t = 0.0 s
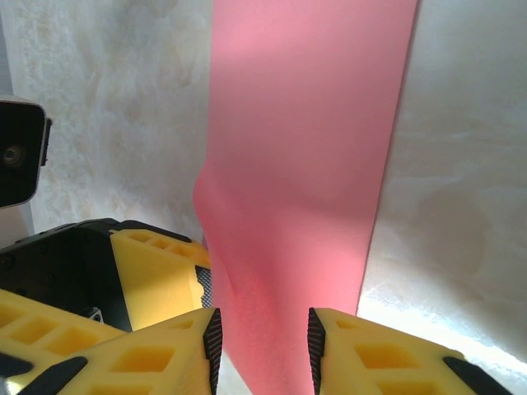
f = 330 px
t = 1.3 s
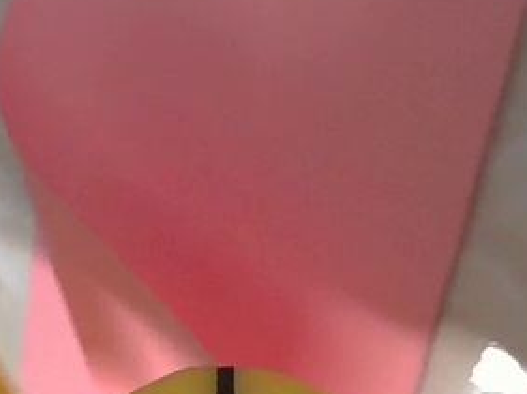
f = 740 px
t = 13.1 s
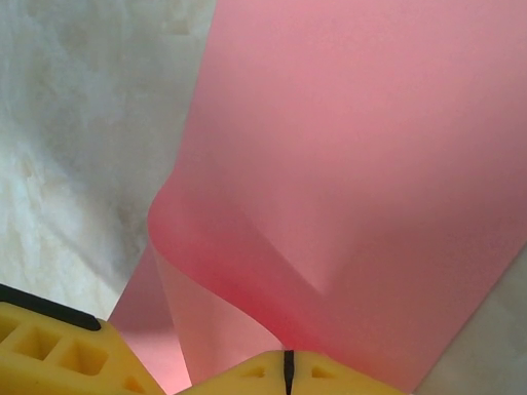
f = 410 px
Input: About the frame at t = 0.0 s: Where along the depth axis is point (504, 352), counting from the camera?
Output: 9.1cm.
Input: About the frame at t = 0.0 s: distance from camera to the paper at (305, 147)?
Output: 12.8cm.
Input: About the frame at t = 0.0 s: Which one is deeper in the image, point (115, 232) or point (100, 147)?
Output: Point (100, 147).
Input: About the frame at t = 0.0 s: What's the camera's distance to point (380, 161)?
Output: 10.8cm.
